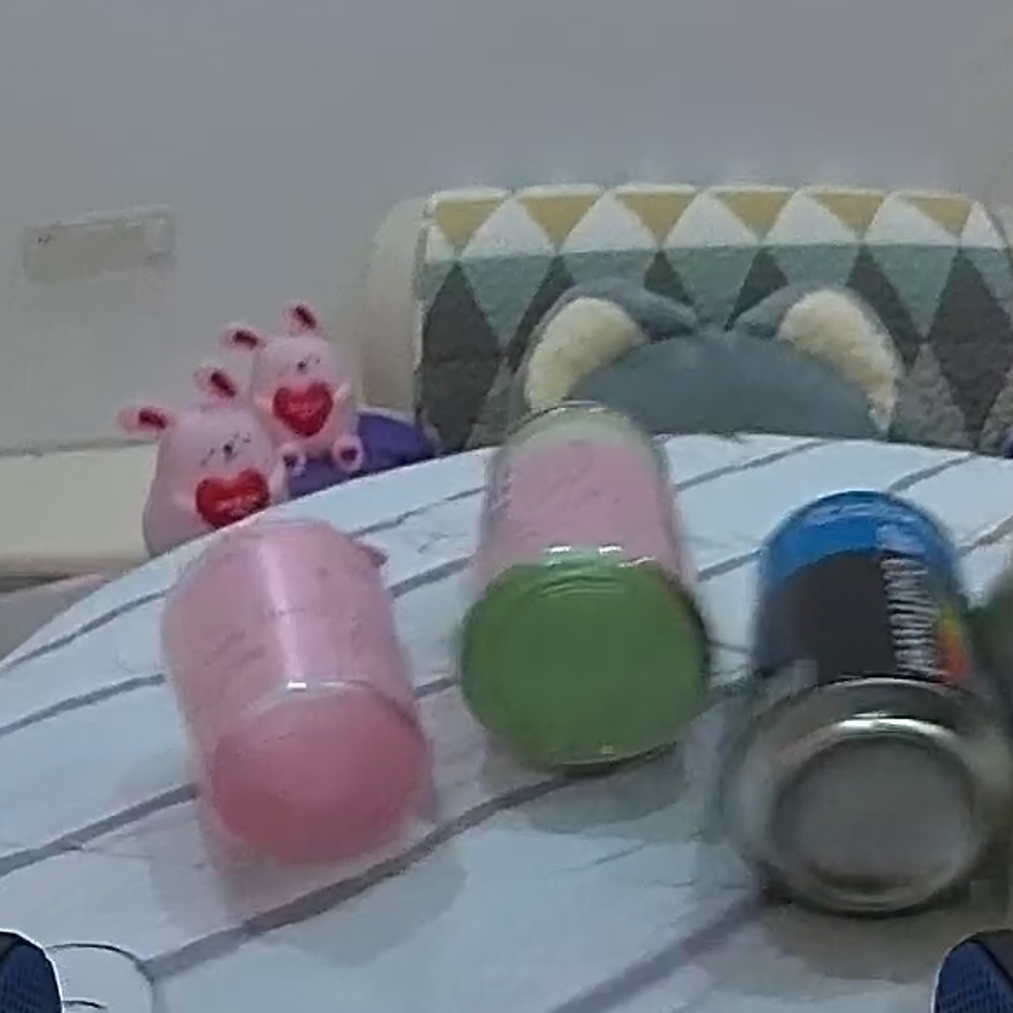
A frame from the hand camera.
Could you tell me the width of the pink cup at x=298, y=687? Give it in inches.
approximately 2.1 inches
